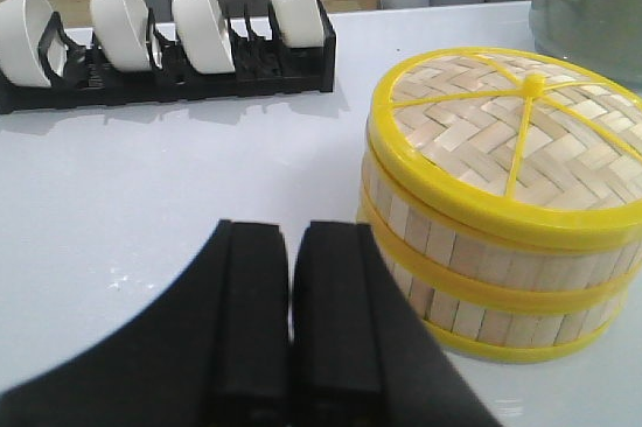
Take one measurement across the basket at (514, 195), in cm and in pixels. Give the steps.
Actual span ≈ 24.6 cm
Edges: (490, 357), (532, 54)
Span in the image = √((532 − 490)² + (357 − 54)²) = 306 px
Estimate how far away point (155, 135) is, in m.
0.637
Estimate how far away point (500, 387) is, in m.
0.401
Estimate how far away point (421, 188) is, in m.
0.370
